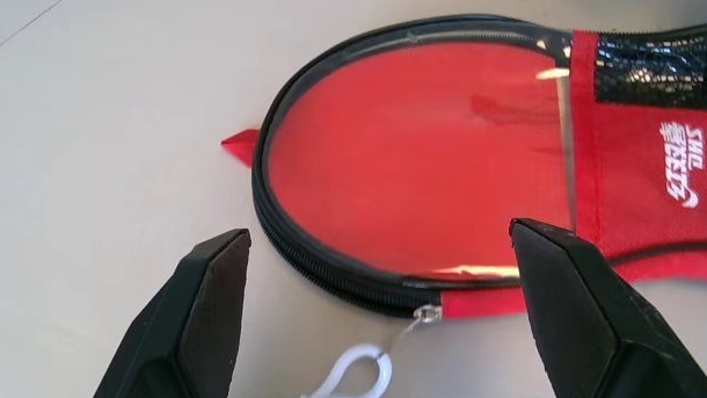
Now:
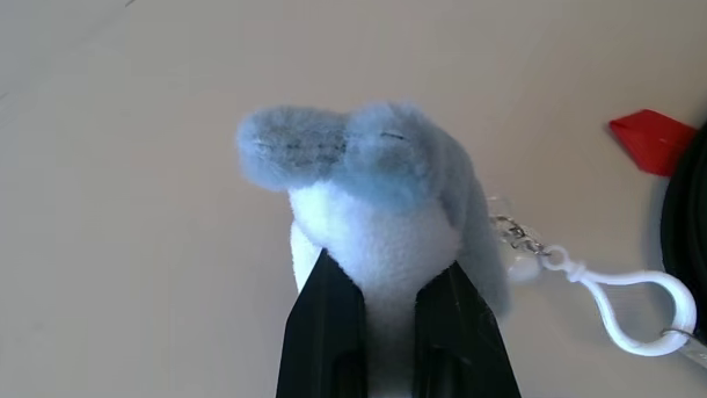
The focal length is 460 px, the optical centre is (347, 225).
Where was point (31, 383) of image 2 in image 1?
out of view
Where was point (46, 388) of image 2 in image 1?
out of view
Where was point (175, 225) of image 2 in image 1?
out of view
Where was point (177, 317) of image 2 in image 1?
out of view
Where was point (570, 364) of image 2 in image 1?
hidden
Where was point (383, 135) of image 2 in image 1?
out of view
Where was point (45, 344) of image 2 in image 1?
out of view
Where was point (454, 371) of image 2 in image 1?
on the gripper
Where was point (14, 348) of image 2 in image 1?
out of view
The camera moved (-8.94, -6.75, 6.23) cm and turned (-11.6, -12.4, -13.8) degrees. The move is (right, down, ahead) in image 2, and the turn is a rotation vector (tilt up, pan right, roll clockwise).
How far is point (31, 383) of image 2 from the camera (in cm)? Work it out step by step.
Match in image 1: out of view, so can't triangulate
Depth ≈ 18.8 cm
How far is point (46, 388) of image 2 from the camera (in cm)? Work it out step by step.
Match in image 1: out of view, so can't triangulate
Depth ≈ 18.6 cm
